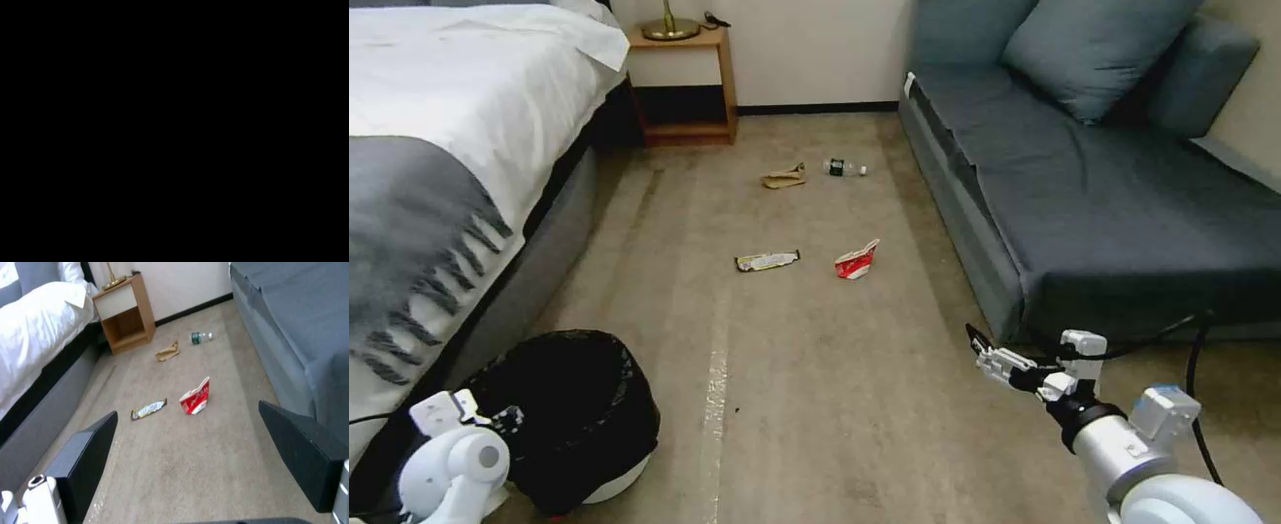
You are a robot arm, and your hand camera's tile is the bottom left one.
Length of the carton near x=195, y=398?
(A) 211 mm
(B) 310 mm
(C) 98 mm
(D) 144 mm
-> (D) 144 mm
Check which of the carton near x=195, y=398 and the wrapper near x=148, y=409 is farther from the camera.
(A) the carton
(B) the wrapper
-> (B) the wrapper
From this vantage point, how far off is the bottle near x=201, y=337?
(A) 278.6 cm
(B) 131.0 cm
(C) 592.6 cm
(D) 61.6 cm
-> (B) 131.0 cm
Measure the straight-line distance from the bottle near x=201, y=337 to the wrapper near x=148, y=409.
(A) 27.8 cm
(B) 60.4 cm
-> (B) 60.4 cm
